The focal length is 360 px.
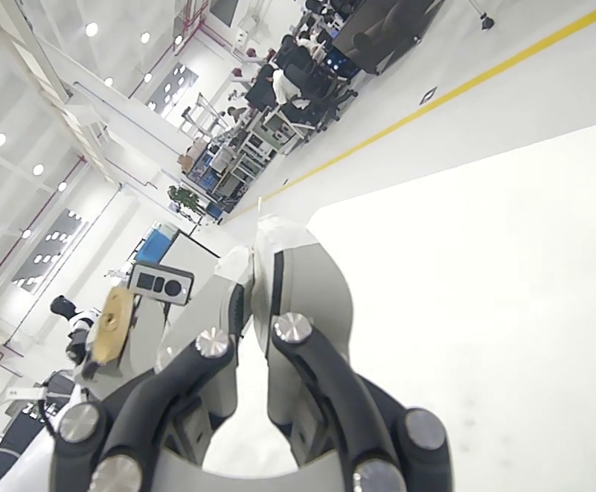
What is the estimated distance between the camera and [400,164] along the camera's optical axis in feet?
8.168

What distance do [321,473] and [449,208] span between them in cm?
40.7

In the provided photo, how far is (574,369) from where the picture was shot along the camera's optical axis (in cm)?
23.1

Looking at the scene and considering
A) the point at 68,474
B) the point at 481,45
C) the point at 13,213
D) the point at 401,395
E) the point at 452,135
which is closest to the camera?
the point at 68,474

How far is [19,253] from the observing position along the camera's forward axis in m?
5.473

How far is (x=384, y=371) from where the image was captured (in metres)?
0.359

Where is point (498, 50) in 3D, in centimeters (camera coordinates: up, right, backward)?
(117.4, 120.8, -226.9)

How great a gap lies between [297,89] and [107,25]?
2.831 meters

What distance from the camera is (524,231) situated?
32.4 cm

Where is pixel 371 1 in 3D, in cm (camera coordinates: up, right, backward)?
(263.1, 81.6, -389.0)

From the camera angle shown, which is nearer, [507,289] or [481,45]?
[507,289]

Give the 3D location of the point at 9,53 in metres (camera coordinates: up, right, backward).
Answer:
(1.985, -2.911, -3.075)

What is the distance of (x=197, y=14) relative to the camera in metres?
6.409

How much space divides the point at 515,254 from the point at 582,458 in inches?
6.30

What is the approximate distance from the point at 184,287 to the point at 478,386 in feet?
0.886

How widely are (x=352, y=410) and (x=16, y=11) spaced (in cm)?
401.2

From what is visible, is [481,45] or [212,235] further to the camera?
[212,235]

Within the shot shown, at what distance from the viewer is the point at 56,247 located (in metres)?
5.735

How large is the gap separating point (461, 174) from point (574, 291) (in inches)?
8.56

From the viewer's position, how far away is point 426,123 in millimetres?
2533

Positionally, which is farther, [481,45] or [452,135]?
[481,45]

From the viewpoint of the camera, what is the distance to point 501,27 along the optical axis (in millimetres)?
2421

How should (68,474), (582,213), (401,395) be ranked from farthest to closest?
1. (401,395)
2. (582,213)
3. (68,474)
